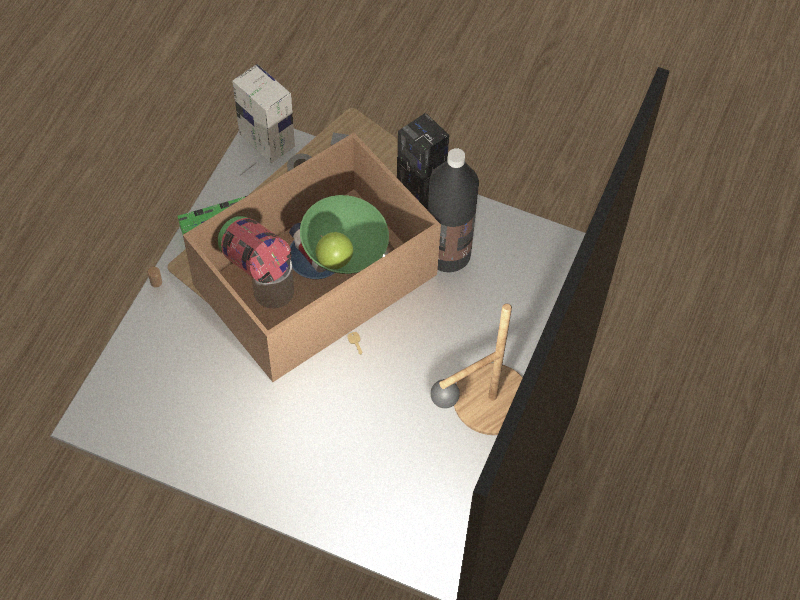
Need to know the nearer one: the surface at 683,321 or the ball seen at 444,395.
ball seen at 444,395

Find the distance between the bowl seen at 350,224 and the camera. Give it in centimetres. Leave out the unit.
263

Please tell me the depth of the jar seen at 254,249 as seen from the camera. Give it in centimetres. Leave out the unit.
245

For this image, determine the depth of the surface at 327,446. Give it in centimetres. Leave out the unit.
249

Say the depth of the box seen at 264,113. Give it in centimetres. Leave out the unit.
267

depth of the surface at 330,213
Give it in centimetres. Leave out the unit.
262

